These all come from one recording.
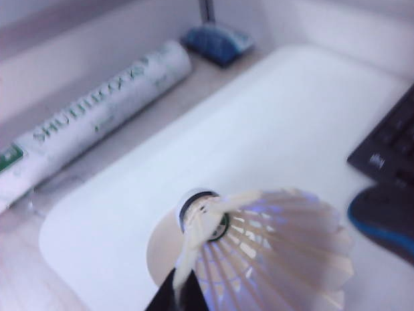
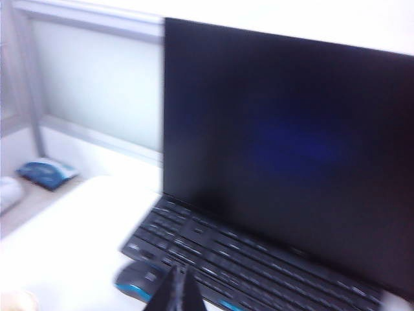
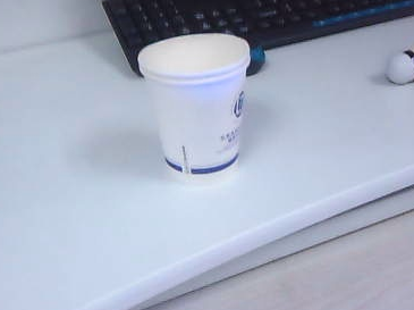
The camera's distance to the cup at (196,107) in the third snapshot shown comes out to 32.6 centimeters.
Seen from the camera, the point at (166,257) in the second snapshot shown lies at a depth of 52.8 centimeters.
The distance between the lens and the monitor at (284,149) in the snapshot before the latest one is 40.1 centimeters.
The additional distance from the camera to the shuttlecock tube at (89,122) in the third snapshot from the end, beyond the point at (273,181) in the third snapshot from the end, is 11.6 centimeters.
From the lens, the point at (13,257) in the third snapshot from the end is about 37.8 centimeters away.
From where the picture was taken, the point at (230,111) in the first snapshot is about 41.9 centimeters away.
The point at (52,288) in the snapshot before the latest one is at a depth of 48.6 centimeters.
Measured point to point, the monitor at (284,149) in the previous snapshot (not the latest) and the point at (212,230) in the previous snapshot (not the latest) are 23.9 centimeters apart.
